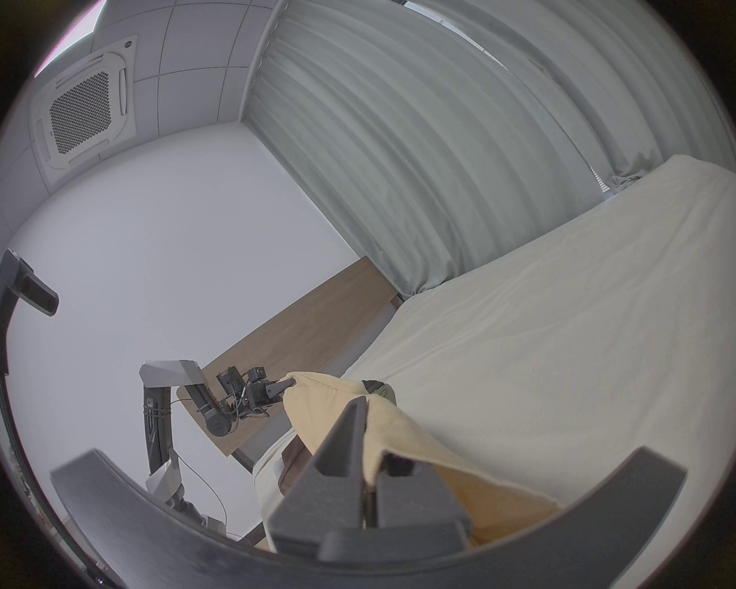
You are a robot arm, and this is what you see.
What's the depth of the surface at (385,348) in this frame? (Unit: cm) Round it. Its depth is about 97 cm.
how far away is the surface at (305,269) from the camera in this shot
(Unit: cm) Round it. 131 cm from the camera.
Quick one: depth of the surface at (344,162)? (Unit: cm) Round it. That's 122 cm.
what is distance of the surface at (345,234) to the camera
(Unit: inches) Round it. Depth: 61 in.
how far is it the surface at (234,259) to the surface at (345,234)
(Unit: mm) That's roughly 846 mm.
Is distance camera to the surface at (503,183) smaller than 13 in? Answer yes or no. No.
